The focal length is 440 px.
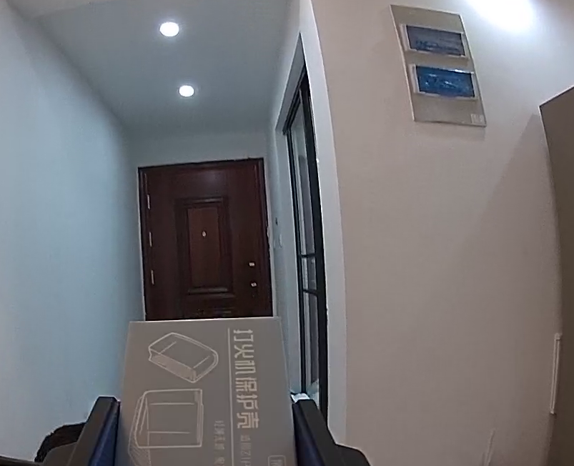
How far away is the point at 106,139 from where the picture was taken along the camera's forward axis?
3.001m

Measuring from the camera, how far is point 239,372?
0.366ft

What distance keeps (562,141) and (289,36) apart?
139.6cm

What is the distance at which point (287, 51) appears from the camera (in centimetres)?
225.7

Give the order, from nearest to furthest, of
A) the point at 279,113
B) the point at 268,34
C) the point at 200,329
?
the point at 200,329, the point at 268,34, the point at 279,113

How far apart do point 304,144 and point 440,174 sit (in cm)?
120.1

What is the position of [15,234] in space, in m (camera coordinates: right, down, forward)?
(-1.086, -0.021, 1.535)

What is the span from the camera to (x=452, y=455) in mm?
1441

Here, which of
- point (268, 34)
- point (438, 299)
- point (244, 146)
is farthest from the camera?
point (244, 146)

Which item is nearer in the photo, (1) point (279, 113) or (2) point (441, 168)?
(2) point (441, 168)

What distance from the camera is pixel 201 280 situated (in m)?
4.017

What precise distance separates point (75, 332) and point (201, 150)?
2.397 meters

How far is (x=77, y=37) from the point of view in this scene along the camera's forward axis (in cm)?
204.7

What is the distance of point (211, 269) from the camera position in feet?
13.245

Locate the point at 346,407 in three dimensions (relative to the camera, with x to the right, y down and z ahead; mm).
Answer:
(221, 588, 1421)

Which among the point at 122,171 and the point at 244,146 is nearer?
the point at 122,171

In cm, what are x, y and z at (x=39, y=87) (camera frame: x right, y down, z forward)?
(-115.9, -75.9, 182.6)

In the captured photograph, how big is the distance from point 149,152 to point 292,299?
78.63 inches

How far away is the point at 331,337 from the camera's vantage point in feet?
5.354

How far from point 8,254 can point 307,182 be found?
174.0cm

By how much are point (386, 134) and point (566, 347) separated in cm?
109.1

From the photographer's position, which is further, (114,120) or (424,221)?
(114,120)

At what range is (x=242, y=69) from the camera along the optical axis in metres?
2.783
